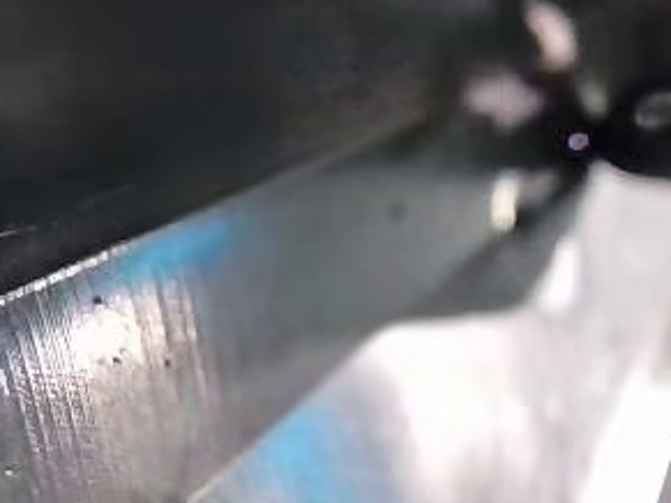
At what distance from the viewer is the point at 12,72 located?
40 mm

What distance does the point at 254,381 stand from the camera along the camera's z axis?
71mm

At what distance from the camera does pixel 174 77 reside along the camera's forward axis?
0.157 ft

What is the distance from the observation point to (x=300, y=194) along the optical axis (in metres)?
0.07
